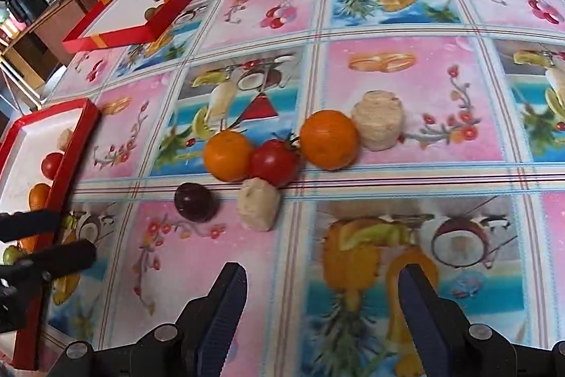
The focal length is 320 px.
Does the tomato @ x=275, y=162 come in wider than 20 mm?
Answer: yes
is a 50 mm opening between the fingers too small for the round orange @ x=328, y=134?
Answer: no
